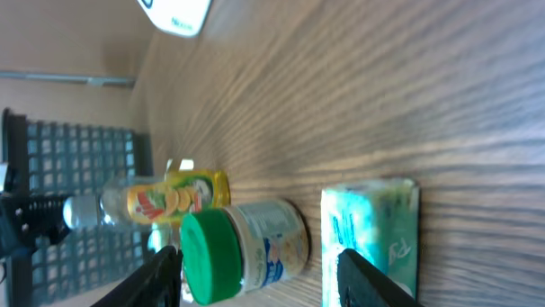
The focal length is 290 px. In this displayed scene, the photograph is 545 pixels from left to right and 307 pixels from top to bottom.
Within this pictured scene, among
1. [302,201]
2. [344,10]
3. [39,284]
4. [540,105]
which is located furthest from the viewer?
[39,284]

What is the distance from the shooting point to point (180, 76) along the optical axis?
0.50 m

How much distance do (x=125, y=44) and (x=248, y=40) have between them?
569mm

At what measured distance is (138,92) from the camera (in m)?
0.87

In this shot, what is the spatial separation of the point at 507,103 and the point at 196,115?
0.38m

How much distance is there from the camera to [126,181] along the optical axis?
302 mm

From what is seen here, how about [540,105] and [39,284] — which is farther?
[39,284]

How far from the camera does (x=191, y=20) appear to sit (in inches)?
15.02

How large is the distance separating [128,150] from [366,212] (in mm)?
681

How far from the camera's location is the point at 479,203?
5.14 inches

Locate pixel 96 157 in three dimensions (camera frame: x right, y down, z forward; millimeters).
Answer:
(-395, 8, 644)

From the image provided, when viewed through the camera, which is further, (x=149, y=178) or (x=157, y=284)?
(x=149, y=178)

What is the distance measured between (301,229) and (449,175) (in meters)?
0.12

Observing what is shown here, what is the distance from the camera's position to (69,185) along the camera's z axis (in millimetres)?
602

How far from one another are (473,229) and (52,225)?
464 mm

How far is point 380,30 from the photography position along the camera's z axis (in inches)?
6.66

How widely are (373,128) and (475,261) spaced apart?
8.3 cm

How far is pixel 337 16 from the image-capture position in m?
0.20

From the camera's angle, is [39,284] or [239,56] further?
[39,284]

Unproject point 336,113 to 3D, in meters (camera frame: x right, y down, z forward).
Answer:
(0.044, -0.027, 0.200)

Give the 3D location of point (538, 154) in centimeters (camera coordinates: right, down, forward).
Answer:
(10.3, 0.0, 11.4)

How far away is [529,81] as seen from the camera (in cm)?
11.5

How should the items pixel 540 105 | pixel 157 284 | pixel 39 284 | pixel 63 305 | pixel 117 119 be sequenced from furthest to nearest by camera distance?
pixel 117 119 > pixel 63 305 > pixel 39 284 > pixel 540 105 > pixel 157 284
